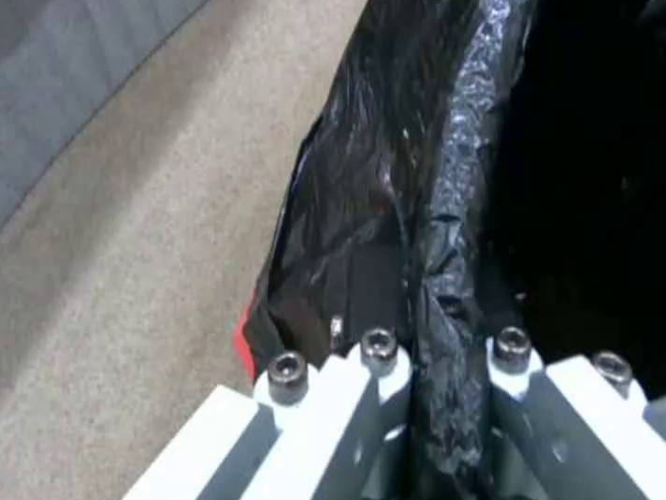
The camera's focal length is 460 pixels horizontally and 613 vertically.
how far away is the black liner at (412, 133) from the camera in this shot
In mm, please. 125 mm
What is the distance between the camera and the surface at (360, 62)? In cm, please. 15.8 cm
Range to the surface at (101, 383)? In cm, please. 41.9 cm
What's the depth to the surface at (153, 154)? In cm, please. 51.7 cm
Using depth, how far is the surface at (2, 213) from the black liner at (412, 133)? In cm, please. 49.9 cm
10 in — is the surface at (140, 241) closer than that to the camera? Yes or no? no
